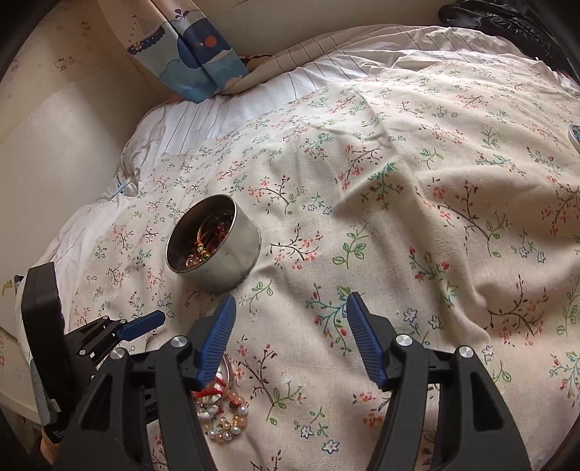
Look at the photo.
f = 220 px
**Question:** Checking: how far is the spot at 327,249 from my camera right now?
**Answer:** 18.5 centimetres.

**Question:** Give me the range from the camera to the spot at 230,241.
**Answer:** 19.3 centimetres.

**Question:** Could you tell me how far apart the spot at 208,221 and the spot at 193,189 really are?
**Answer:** 17.5 centimetres.

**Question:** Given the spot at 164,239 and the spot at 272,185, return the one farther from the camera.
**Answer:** The spot at 164,239.

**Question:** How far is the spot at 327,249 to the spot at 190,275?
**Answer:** 12.8 centimetres.

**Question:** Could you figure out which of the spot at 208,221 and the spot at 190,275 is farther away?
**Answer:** The spot at 208,221.

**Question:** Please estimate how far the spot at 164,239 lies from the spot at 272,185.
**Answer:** 22.0 centimetres.

